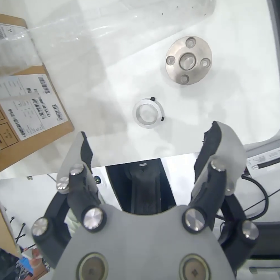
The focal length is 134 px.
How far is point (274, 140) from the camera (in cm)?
69.9
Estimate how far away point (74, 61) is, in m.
0.23
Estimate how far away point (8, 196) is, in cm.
208.4
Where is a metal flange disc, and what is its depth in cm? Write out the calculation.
Pixel: (188, 60)
Edge pixels: (171, 78), (206, 42)
Size in pixels = √((206 − 171)² + (78 − 42)²) = 50 px
Real size ≈ 5.7 cm
Distance = focal length × real size / size in pixels = 134 × 5.7 / 50 = 15.3 cm
